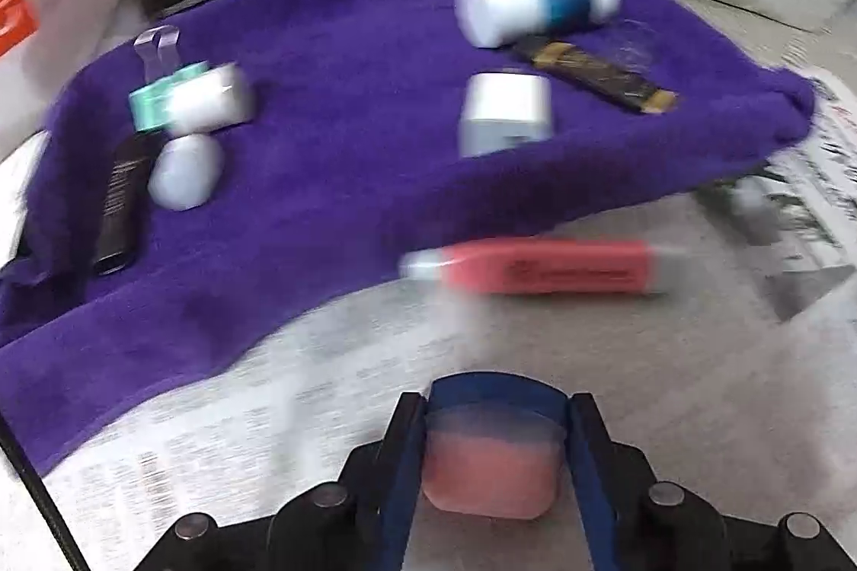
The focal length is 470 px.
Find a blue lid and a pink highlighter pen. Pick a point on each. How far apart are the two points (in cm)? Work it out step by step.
Blue lid: pixel (490, 456), depth ~ 10.5 cm
Pink highlighter pen: pixel (542, 271), depth ~ 14.0 cm
Gap across the image ~ 4.7 cm
Depth gap = 14.0 - 10.5 = 3.5 cm
Distance = sqrt(gap across the image**2 + depth gap**2) = sqrt(4.7**2 + 3.5**2) = 5.9 cm
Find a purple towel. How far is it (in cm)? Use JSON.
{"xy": [350, 155], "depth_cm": 17.3}
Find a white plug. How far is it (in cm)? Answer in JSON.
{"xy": [506, 112], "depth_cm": 14.8}
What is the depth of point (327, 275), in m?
0.13
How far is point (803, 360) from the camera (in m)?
0.14
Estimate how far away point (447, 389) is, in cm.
11.2
